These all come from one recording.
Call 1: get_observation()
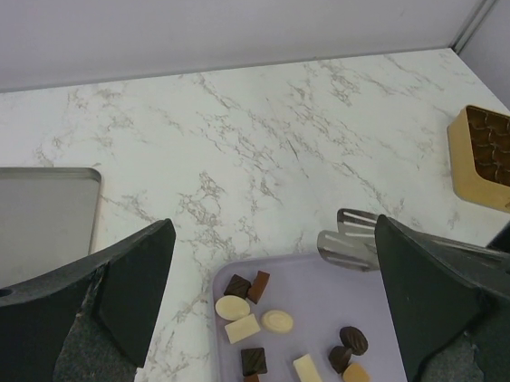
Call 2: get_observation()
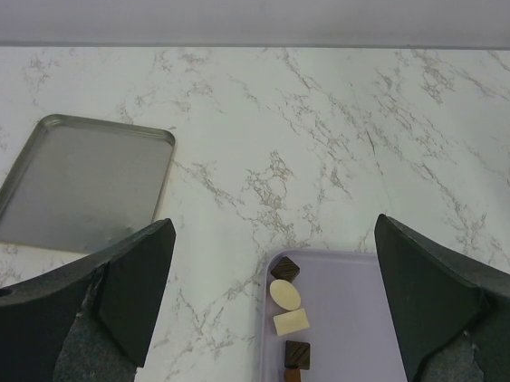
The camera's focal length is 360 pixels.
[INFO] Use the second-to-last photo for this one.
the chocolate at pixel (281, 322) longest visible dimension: 3.8 centimetres.
